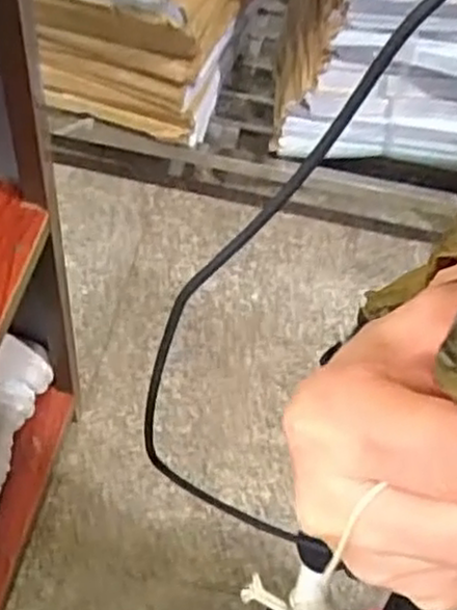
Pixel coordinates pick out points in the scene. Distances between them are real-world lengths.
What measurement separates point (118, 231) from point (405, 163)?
482 mm

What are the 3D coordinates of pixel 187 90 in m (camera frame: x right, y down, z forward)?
(-0.063, -0.319, 1.246)

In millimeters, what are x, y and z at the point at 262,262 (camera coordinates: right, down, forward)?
(54, -67, 1313)

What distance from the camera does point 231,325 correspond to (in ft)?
4.153

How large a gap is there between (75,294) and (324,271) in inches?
16.68

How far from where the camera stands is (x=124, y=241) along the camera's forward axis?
1325mm

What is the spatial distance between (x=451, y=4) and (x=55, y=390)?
718 millimetres

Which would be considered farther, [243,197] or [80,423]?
[243,197]

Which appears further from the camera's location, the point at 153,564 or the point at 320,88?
the point at 320,88

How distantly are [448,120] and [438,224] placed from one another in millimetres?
201

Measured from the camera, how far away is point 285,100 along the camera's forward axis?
130.3cm

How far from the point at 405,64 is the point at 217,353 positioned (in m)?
0.494

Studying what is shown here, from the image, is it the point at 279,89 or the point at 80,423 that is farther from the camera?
the point at 279,89

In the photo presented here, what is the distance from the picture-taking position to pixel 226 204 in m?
1.423

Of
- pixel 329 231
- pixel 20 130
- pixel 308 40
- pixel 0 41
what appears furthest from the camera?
pixel 329 231

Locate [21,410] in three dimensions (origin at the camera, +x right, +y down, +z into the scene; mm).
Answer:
(-257, 131, 963)

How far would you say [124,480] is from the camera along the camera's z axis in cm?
107.9

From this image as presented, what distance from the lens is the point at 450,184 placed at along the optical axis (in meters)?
1.366

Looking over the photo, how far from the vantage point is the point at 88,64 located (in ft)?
4.081

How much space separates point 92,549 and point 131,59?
2.347ft

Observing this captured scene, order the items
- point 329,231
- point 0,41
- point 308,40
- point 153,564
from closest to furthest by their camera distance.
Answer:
1. point 0,41
2. point 153,564
3. point 308,40
4. point 329,231

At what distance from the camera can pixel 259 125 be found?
1430mm

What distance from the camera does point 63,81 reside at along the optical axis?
4.190 ft
